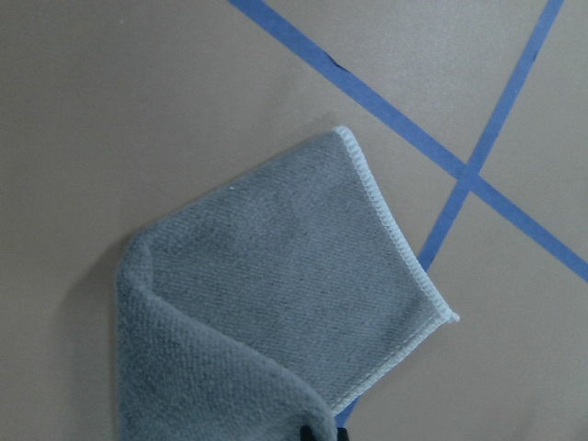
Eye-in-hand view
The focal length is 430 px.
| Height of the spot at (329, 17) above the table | 0.000 metres |
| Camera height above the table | 0.195 metres |
